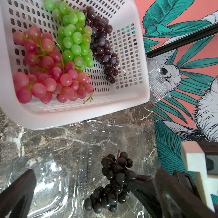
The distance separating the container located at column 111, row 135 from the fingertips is 0.28 meters.
